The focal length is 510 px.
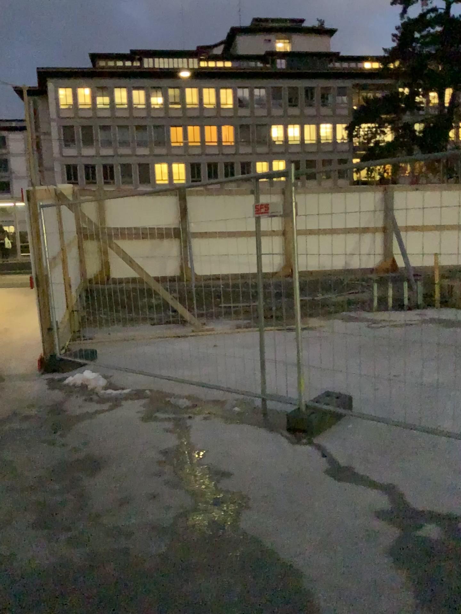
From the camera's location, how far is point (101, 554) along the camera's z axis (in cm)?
247

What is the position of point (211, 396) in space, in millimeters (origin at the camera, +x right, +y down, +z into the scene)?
(-167, 880, 4680)

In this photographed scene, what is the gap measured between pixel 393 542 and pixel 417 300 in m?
1.53

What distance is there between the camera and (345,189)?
356 cm

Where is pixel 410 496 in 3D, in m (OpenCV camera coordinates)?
(1.04, 1.13, 2.92)

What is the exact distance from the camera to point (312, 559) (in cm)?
239

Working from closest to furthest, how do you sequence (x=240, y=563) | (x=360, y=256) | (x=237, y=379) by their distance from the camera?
(x=240, y=563), (x=360, y=256), (x=237, y=379)

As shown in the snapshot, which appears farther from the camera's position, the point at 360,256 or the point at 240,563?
the point at 360,256

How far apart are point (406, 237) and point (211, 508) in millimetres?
2085

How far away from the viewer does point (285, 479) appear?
124 inches

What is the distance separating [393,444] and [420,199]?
1701 mm

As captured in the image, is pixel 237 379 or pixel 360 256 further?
pixel 237 379

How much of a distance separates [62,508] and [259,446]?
4.63ft

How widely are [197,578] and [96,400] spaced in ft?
9.29

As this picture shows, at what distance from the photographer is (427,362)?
338cm

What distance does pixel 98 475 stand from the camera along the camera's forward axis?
3293 mm

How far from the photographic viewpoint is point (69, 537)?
2.62 m

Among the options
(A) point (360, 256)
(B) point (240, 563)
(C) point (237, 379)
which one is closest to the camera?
(B) point (240, 563)

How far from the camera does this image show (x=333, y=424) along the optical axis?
158 inches

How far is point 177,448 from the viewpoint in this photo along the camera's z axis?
12.1 ft

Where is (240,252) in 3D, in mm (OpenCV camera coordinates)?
(87, -398, 4176)

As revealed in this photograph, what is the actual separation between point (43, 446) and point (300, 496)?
78.5 inches
